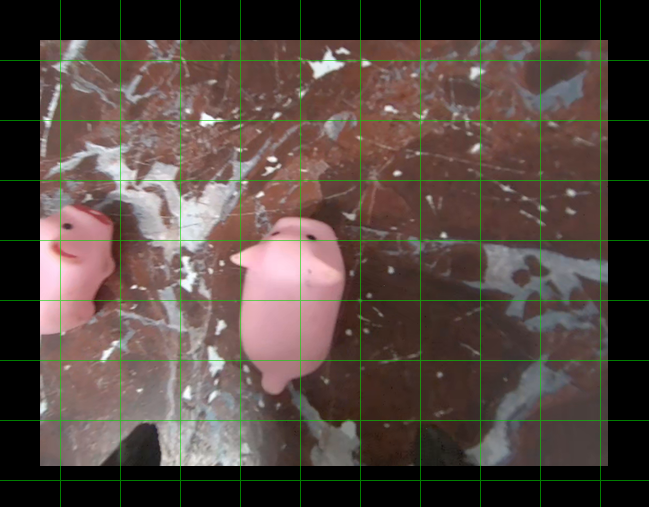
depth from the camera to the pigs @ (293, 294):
0.103 m
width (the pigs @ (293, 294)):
0.030 m
